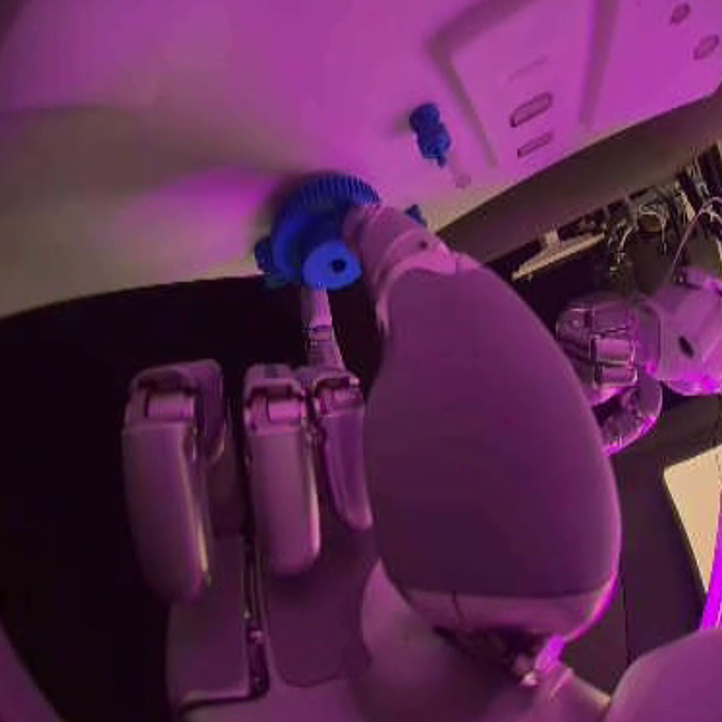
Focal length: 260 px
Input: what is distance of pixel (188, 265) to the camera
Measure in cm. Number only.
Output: 12.8
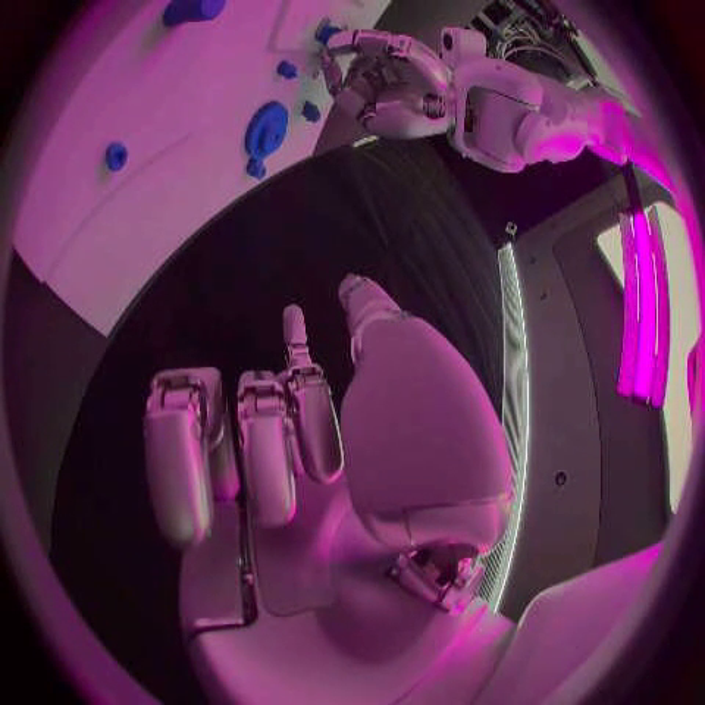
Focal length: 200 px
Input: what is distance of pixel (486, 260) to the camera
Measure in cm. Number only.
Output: 177.0
